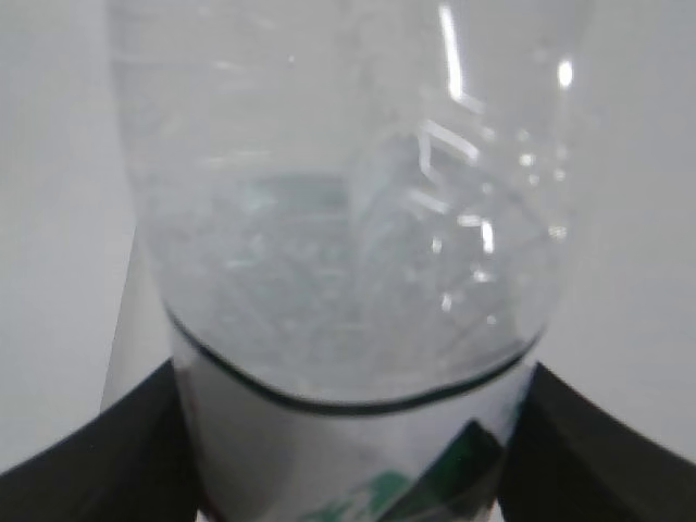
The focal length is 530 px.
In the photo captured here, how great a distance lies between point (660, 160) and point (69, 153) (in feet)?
1.30

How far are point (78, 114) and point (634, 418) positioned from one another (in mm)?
414

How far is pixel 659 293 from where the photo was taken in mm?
335

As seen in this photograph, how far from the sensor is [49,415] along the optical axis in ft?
1.18

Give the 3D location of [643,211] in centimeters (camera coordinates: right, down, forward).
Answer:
(18.9, -1.9, 34.7)

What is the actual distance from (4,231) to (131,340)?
132 mm

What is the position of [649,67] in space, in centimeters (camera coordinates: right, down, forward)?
(20.1, -11.7, 36.1)

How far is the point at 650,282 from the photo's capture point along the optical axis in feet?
1.11

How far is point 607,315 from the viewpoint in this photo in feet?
1.11

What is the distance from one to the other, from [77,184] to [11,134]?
0.06 meters

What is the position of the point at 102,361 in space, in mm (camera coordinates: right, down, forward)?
(-189, 91, 410)

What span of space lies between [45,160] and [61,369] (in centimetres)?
14.1

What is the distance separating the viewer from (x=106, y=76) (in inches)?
15.93

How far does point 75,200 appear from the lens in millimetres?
377

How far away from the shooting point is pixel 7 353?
0.32m

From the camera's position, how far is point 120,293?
432mm

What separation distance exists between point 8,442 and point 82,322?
0.09 meters

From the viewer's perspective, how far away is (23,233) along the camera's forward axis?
33.3cm
